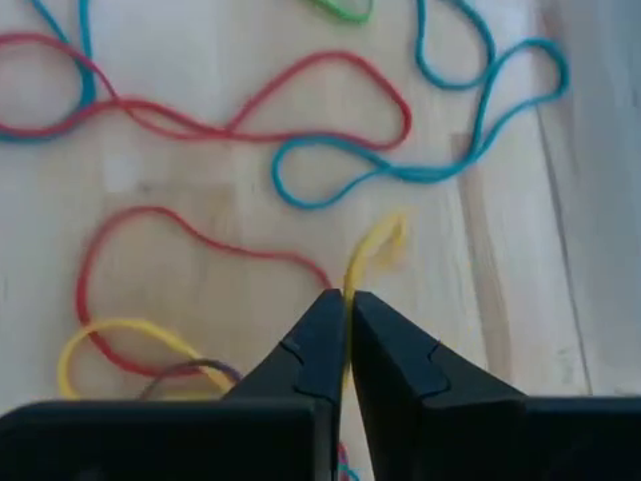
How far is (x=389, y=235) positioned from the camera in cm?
16.6

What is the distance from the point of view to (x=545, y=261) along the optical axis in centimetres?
18.1

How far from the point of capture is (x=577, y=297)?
0.600 feet

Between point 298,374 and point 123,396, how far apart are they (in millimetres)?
99

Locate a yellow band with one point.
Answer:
(375, 243)

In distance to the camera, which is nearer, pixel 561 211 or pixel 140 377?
pixel 140 377

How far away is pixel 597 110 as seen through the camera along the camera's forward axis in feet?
0.643

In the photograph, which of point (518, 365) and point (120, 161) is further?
point (518, 365)

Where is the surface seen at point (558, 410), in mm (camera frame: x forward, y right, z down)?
(35, 19, 14)

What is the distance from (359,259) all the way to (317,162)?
3.9 centimetres

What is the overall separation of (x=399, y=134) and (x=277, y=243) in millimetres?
65

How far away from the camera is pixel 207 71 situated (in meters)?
0.155

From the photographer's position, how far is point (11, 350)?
13.2 cm

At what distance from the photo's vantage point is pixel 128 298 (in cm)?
14.1

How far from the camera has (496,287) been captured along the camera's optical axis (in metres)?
0.174

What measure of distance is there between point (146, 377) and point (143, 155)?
2.90 inches

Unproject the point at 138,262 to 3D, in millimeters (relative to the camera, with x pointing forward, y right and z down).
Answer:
(143, -60, 7)
